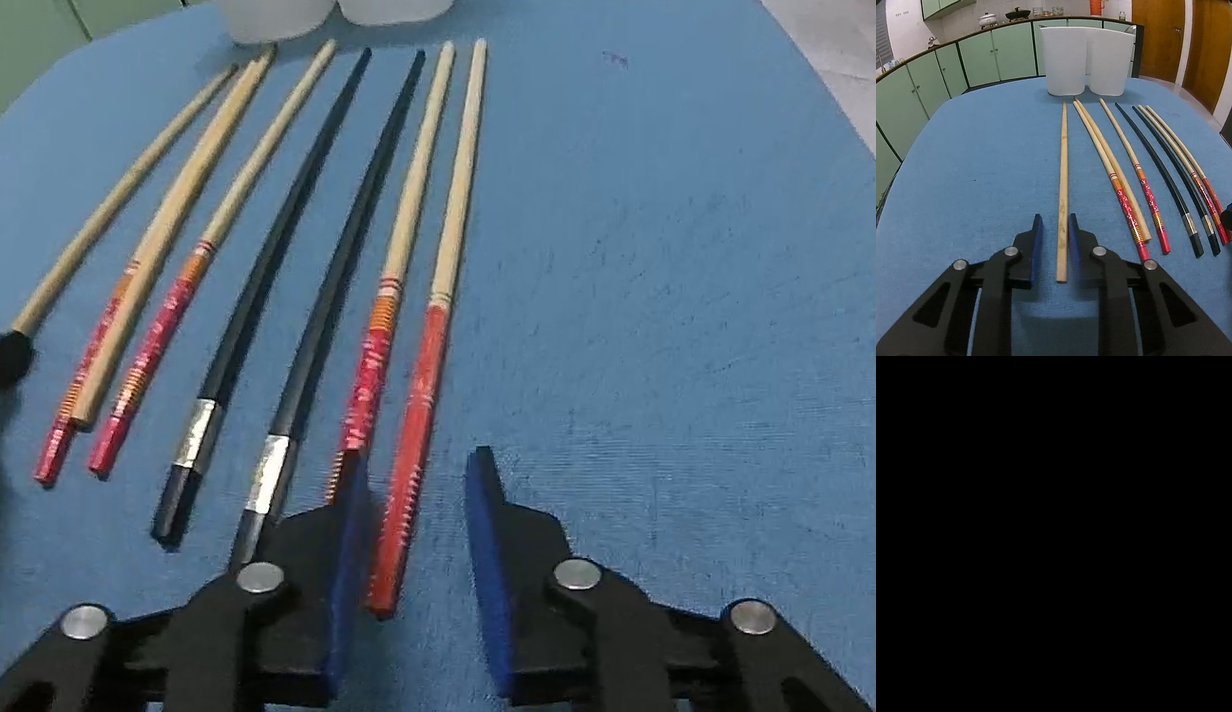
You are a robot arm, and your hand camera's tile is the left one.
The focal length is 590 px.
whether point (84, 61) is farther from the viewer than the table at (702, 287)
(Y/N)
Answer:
Y
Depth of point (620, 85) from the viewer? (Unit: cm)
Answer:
21.1
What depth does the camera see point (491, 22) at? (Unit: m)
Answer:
0.262
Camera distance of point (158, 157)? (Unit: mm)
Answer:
244
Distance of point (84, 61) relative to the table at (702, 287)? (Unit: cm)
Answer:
50.0
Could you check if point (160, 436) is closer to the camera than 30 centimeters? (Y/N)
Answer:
Y
